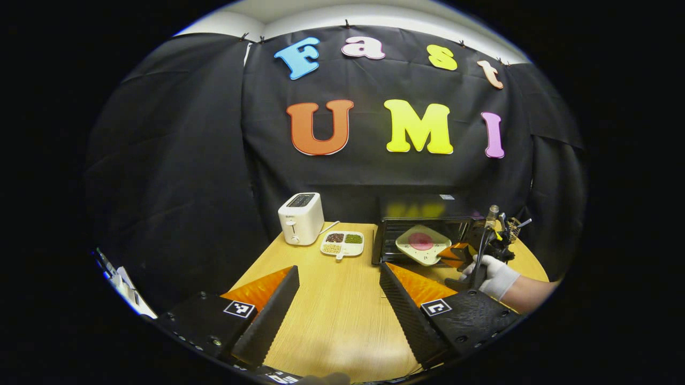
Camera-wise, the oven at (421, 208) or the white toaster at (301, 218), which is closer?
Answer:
The oven.
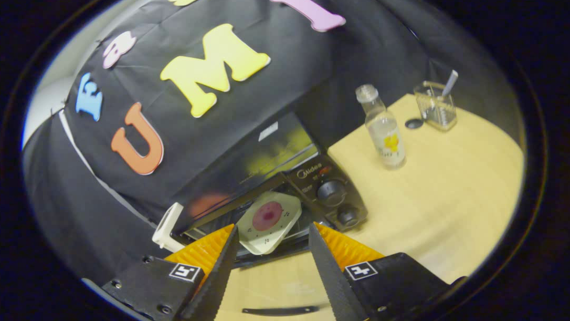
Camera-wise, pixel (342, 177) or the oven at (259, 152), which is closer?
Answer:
Pixel (342, 177).
